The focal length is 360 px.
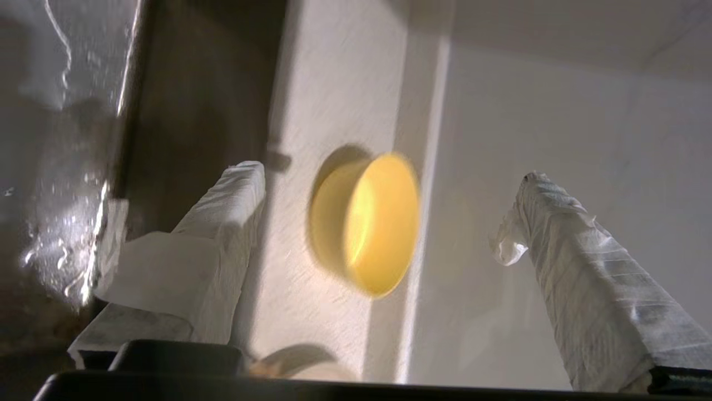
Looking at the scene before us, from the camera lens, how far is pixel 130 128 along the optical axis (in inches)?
14.96

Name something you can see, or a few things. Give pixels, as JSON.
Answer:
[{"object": "yellow bowl", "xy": [367, 223]}]

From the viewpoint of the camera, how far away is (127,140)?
0.380m
